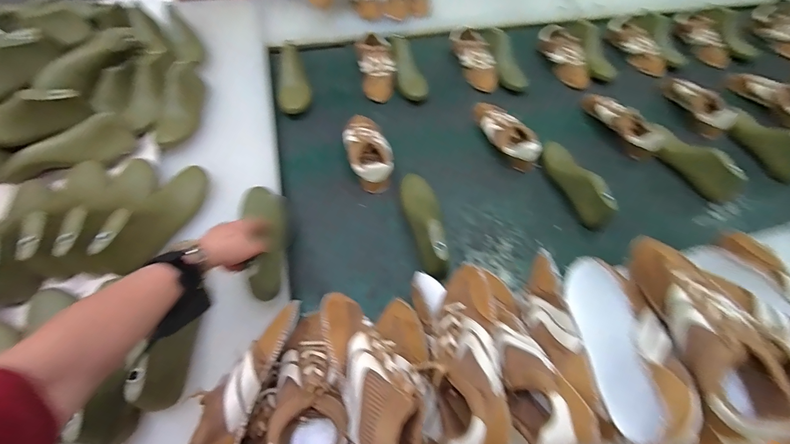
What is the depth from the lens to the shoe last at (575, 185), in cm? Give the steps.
Edge pixels: (548, 141), (606, 222)
Physical span across the line of sight ≈ 21.7 cm
Span in pixels = √((606 - 548)² + (222 - 141)²) = 100 px
Focal length ≈ 340 px
Depth = focal length × physical span / span in pixels = 340 × 21.7 / 100 = 73.8 cm
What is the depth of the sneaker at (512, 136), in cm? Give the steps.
Edge pixels: (477, 102), (534, 165)
Physical span across the line of sight ≈ 20.5 cm
Span in pixels = √((534 - 477)² + (165 - 102)²) = 85 px
Depth = focal length × physical span / span in pixels = 340 × 20.5 / 85 = 82.0 cm
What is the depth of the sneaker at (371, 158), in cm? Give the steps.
Edge pixels: (349, 119), (388, 187)
Physical span across the line of sight ≈ 17.9 cm
Span in pixels = √((388 - 349)² + (187 - 119)²) = 78 px
Depth = focal length × physical span / span in pixels = 340 × 17.9 / 78 = 78.0 cm
